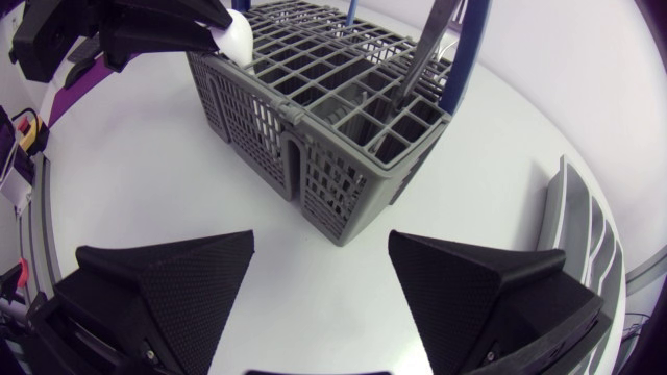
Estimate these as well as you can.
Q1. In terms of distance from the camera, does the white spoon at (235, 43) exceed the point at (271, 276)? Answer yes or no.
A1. no

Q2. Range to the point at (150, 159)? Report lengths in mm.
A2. In this image, the depth of the point at (150, 159) is roughly 227 millimeters.

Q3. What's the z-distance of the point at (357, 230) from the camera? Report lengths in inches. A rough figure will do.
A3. From the viewpoint of this photo, the point at (357, 230) is 7 inches away.

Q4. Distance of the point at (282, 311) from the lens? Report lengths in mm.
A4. The point at (282, 311) is at a depth of 161 millimeters.

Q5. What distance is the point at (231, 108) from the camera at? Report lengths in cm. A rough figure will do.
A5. In camera coordinates, the point at (231, 108) has a depth of 18 centimeters.

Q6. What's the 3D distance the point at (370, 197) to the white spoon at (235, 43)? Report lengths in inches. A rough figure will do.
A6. The Euclidean distance from the point at (370, 197) to the white spoon at (235, 43) measures 5 inches.

